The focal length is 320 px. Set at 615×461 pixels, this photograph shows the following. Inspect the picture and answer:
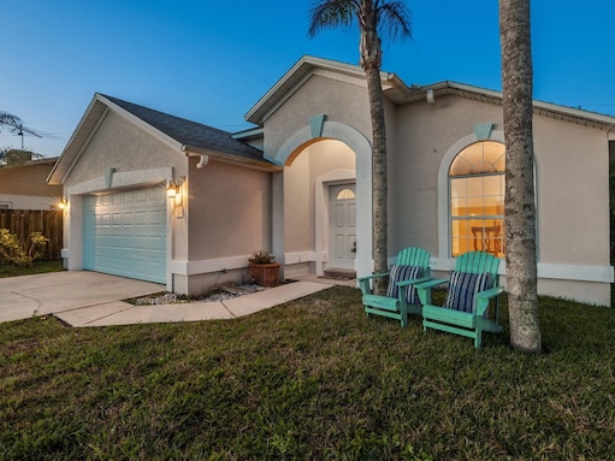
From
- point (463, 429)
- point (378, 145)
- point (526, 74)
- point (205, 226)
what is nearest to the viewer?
point (463, 429)

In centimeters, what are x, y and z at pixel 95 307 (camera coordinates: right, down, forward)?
(-381, 138, 579)

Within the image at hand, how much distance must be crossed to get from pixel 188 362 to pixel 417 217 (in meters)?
5.48

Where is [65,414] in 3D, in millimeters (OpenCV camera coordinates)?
(-1918, 1460, 2556)

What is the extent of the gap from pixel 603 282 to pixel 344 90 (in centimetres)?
617

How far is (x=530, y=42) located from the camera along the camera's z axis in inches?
136

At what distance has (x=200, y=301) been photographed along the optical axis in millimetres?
6316

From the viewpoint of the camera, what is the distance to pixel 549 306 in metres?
5.35

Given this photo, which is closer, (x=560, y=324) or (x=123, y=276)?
(x=560, y=324)

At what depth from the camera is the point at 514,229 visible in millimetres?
3474

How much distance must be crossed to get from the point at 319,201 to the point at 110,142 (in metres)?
5.94

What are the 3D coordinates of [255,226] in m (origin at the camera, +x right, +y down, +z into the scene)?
(-1.29, -0.09, 7.98)

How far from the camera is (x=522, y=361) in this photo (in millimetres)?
3311

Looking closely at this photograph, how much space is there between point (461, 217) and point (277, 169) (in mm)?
4454

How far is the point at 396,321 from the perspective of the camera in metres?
4.79

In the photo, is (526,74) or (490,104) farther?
(490,104)

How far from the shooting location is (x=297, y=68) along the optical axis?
737 cm

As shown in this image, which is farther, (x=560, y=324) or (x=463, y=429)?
(x=560, y=324)

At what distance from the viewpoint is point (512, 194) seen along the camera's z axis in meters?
3.48

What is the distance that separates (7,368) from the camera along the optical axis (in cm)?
337

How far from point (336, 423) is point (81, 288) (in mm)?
7505

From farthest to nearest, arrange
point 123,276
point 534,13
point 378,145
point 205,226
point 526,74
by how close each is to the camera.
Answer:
point 123,276 → point 205,226 → point 378,145 → point 534,13 → point 526,74

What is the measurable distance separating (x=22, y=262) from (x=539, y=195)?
14.8 m
